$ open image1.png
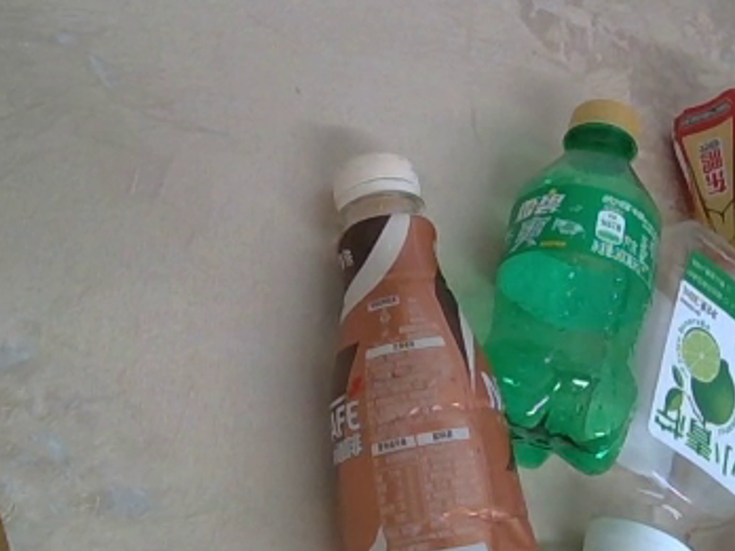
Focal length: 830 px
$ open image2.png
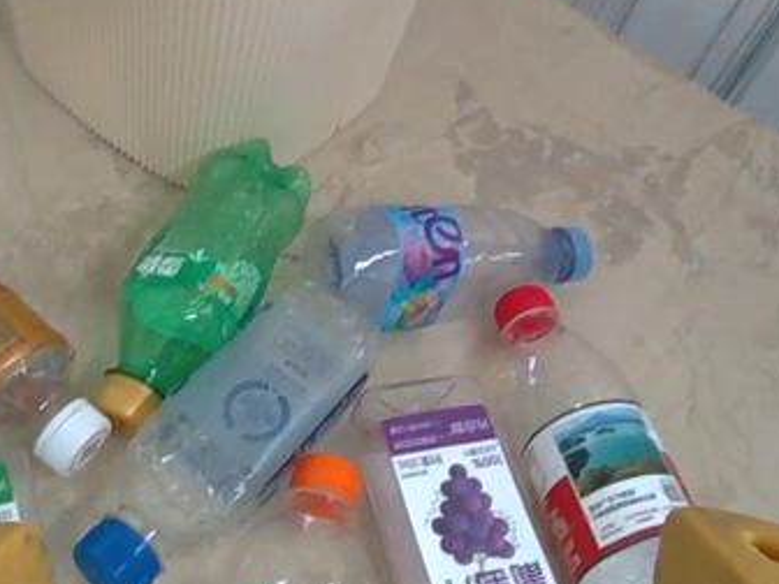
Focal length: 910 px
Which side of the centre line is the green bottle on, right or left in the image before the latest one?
right
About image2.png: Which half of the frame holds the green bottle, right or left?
left
